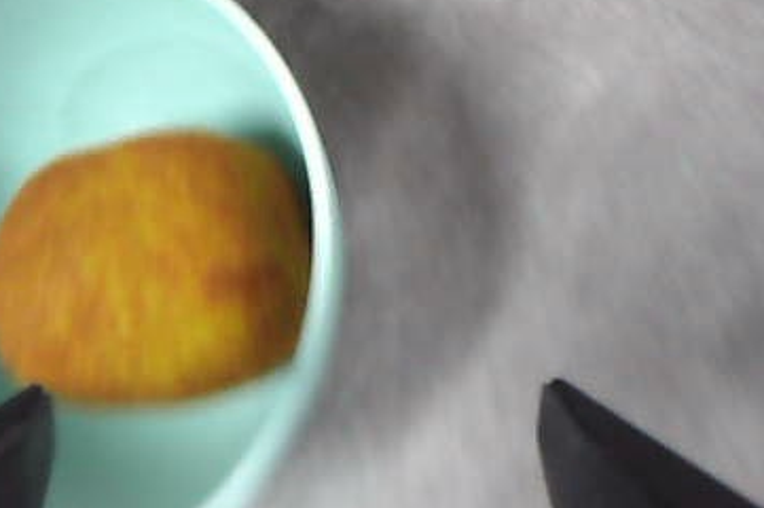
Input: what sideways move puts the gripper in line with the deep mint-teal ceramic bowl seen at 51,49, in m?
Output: left: 0.05 metres
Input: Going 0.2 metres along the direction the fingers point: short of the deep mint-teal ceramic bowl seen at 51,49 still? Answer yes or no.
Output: no
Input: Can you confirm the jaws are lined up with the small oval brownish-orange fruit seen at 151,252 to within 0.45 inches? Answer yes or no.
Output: no
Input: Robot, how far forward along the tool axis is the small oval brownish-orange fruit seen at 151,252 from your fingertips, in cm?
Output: around 6 centimetres
